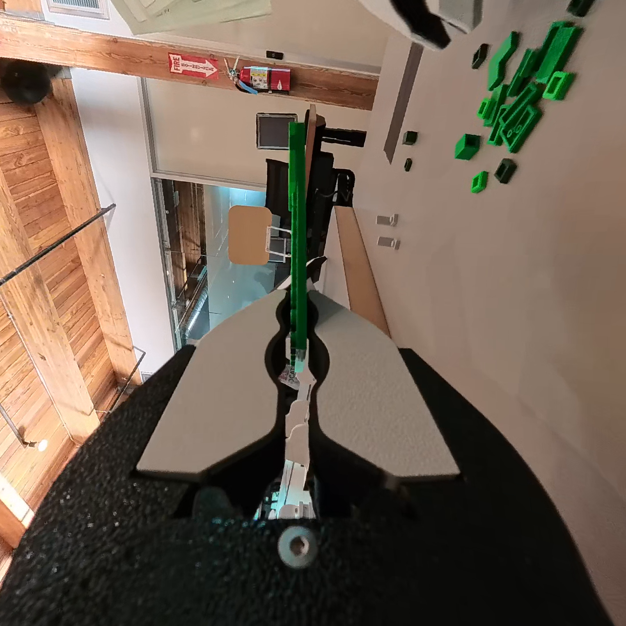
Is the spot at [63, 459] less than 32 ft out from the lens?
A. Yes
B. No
A

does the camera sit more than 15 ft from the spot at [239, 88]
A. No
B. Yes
A

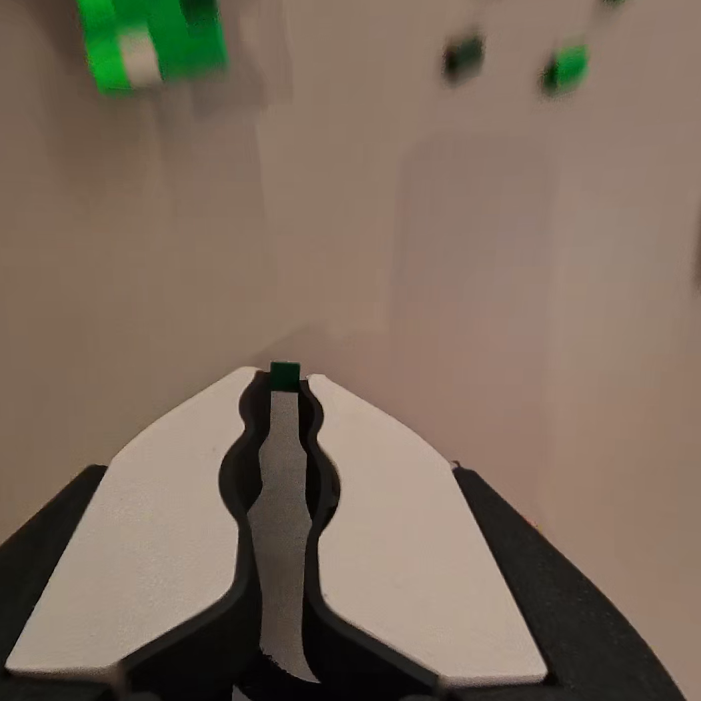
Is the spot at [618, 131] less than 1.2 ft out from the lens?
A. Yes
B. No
A

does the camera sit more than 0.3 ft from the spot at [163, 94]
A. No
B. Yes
B

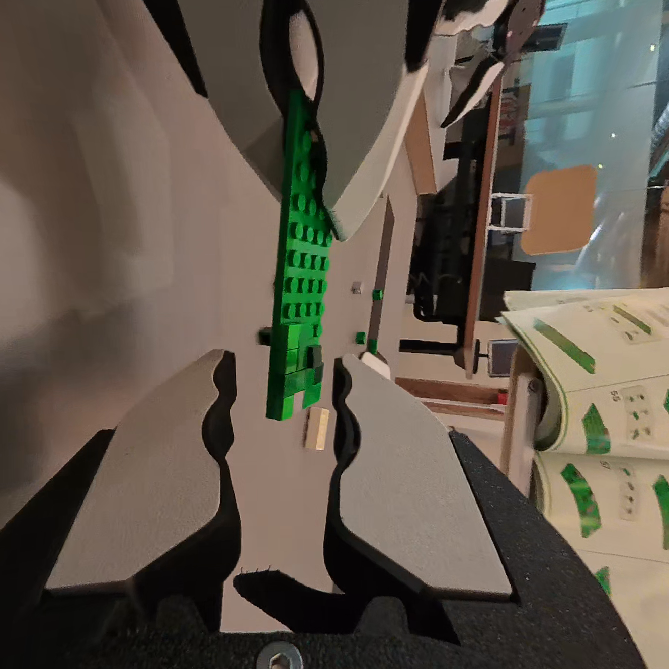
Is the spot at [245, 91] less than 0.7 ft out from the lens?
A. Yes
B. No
A

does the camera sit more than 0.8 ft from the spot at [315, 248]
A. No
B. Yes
A

